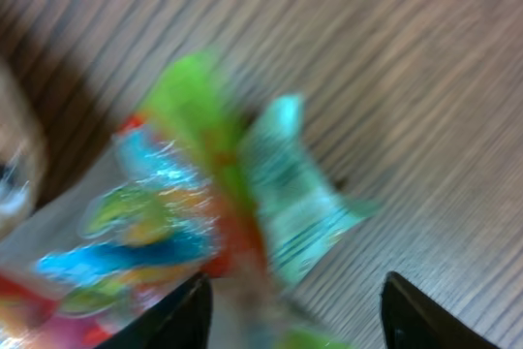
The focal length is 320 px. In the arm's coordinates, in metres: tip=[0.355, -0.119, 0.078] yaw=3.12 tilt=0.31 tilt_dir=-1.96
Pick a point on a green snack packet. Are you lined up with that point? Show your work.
Green snack packet: pixel (305, 216)
Where the gripper would land: (279, 216)
Gap right in the picture ≈ 0.014 m
Gap up in the picture ≈ -0.001 m
Picture right, in the arm's axes = (cos(yaw), sin(yaw)) = (cos(3.12), sin(3.12)) = (-1.000, 0.022)
Picture up, in the arm's axes = (-sin(yaw), cos(yaw)) = (-0.022, -1.000)
Move = gap right * picture right + gap up * picture up = 0.014 * (-1.000, 0.022) + (-0.001) * (-0.022, -1.000) = (-0.014, 0.001) m
Goal = tip + move = (0.355, -0.119) + (-0.014, 0.001) = (0.341, -0.118) m
Length of the move = sqrt((-0.014)^2 + 0.001^2) = 0.014 m
Lined up (within 0.02 m)? 0.014 < 0.02, so yes
